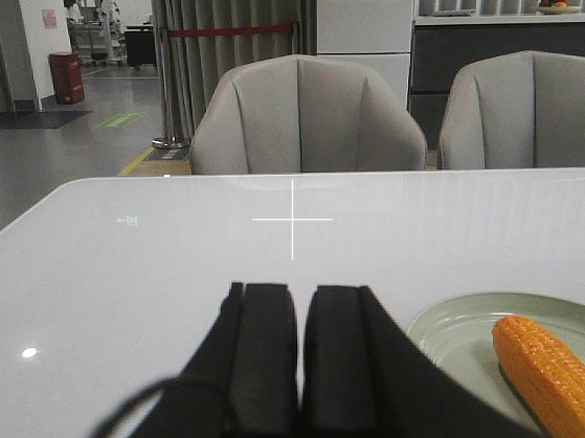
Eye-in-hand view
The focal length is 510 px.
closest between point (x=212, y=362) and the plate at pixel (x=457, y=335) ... Point (x=212, y=362).
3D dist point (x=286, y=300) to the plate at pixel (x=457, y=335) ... 0.354 meters.
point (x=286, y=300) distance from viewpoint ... 0.105 meters.
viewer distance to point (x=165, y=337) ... 0.463 meters.
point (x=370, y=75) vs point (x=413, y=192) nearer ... Point (x=413, y=192).
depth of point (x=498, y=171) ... 0.876 meters.
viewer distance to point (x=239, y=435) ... 0.074 meters.
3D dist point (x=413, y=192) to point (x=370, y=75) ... 0.443 meters.
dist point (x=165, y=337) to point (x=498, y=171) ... 0.650 meters.
